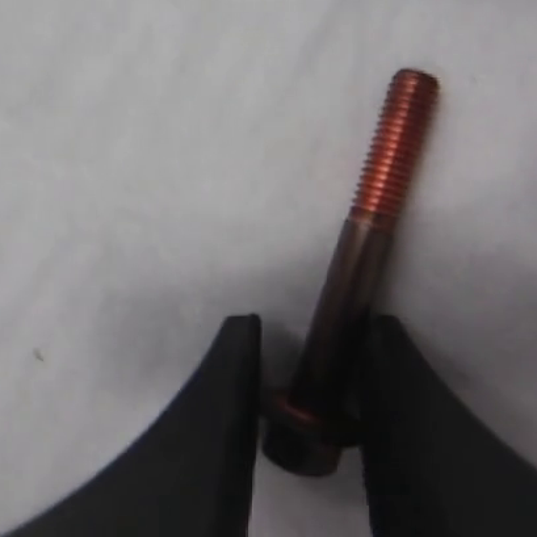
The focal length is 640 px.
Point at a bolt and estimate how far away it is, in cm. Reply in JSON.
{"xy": [313, 426], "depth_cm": 10.7}
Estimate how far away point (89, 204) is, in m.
0.123
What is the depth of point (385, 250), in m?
0.113
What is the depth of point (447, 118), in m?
0.116
